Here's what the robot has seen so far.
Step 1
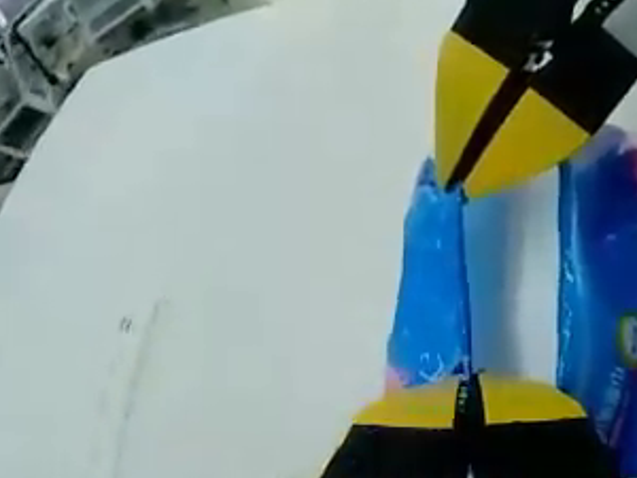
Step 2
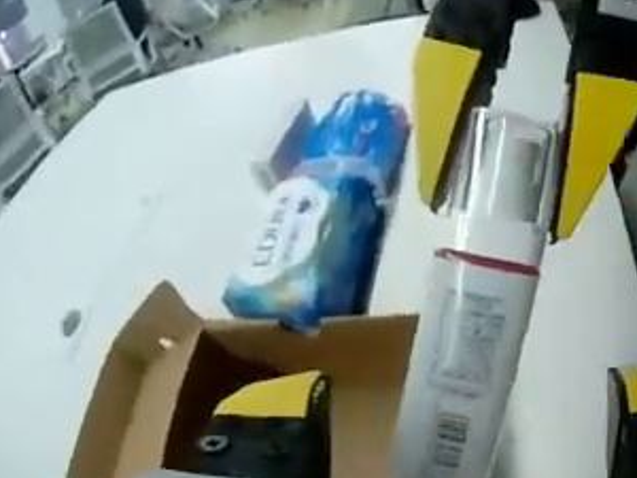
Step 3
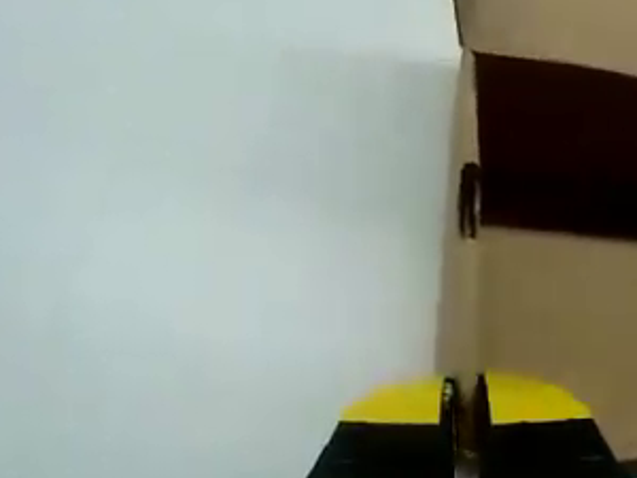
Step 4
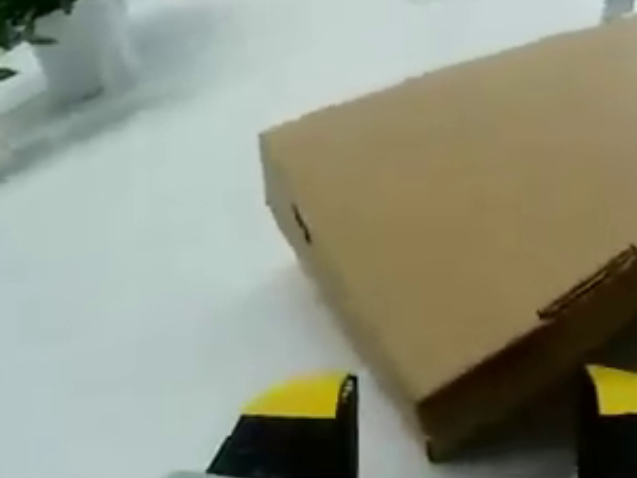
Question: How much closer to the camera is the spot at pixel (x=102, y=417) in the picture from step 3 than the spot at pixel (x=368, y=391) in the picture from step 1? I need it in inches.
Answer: 2.5 inches

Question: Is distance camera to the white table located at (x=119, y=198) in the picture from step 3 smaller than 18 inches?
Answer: yes

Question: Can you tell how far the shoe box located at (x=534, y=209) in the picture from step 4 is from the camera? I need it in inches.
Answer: roughly 5.3 inches

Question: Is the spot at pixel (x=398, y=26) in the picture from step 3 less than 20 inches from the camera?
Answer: yes

